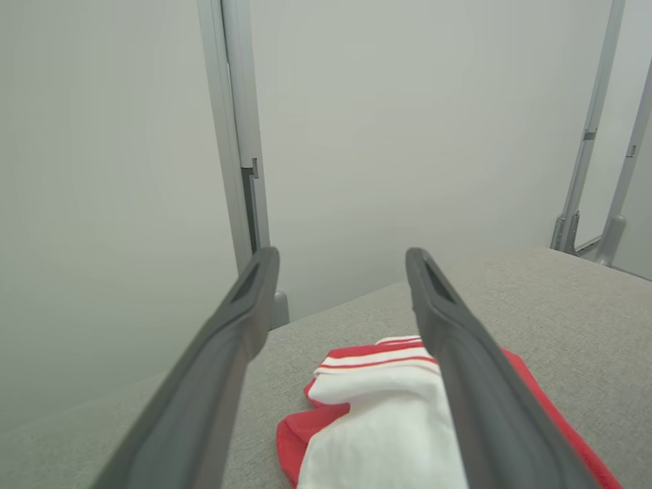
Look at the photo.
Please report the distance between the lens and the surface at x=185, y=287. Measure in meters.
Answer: 0.568 m
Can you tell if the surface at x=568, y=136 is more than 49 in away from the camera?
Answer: no
